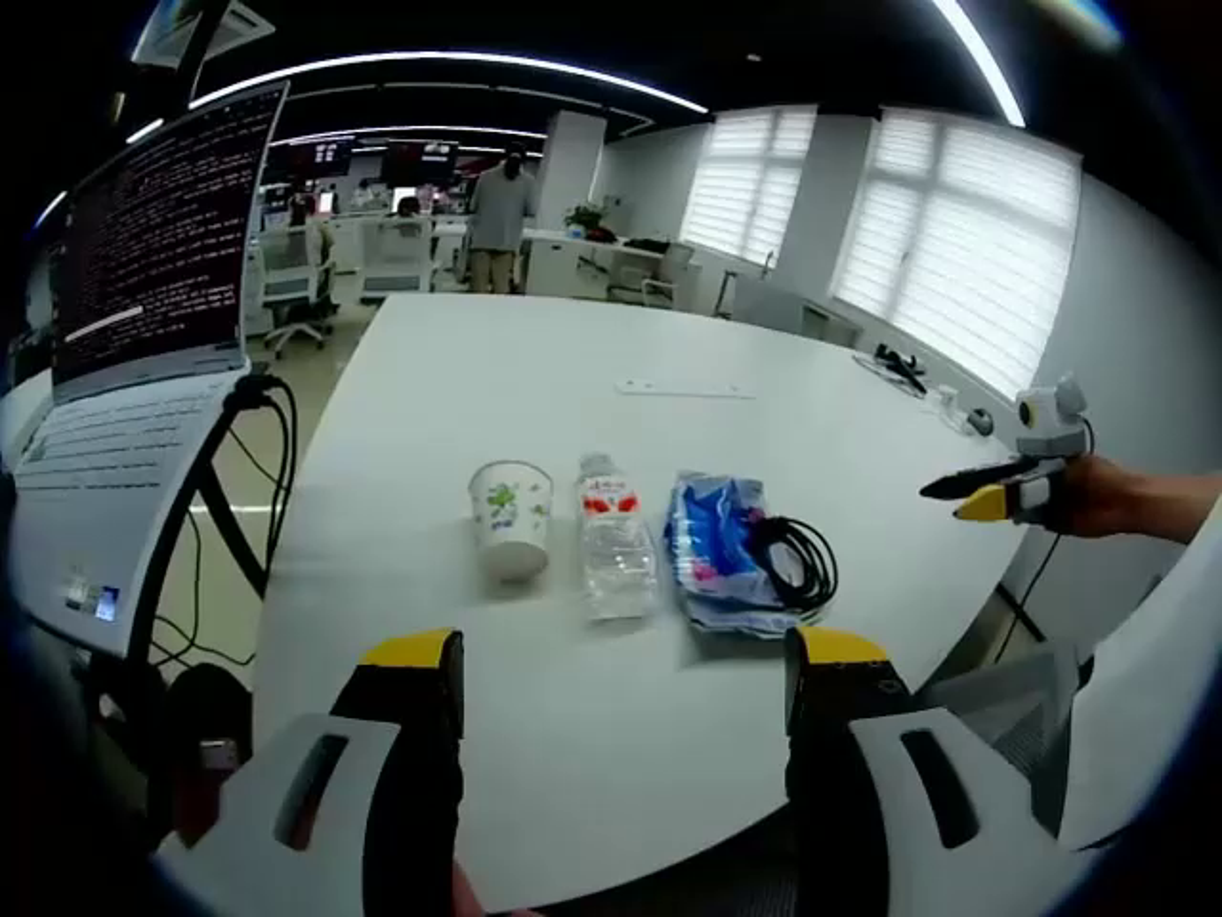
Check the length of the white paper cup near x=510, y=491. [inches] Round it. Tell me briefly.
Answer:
The length of the white paper cup near x=510, y=491 is about 4 inches.
